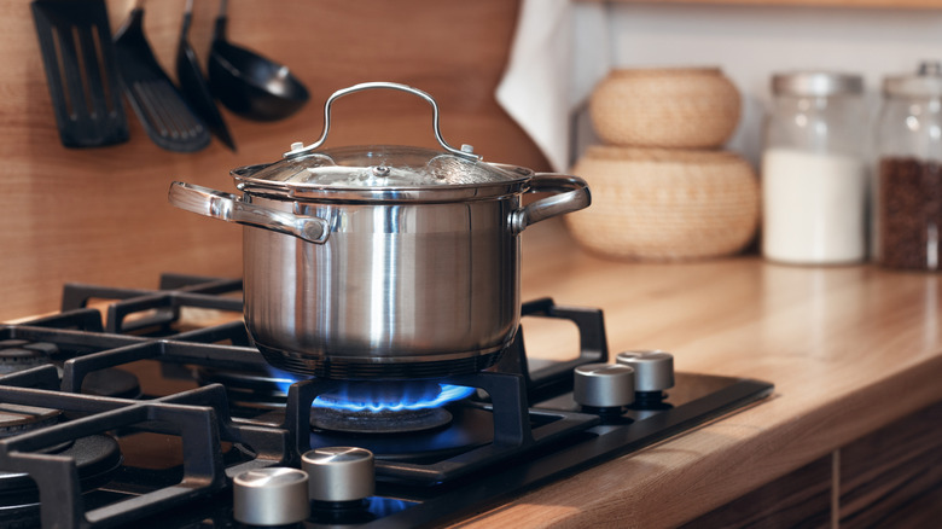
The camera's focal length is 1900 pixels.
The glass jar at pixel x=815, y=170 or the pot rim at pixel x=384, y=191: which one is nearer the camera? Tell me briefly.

The pot rim is nearer.

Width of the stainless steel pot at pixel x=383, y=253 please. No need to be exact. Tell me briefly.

Roughly 27 centimetres.

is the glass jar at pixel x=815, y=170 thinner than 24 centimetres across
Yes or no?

Yes.

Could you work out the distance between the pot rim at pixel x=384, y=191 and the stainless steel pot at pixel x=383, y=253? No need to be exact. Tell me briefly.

approx 4 centimetres

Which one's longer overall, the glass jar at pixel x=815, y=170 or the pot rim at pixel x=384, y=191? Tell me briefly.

It'd be the glass jar.

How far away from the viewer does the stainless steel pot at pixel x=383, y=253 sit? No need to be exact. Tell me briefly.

The stainless steel pot at pixel x=383, y=253 sits about 126 centimetres away.

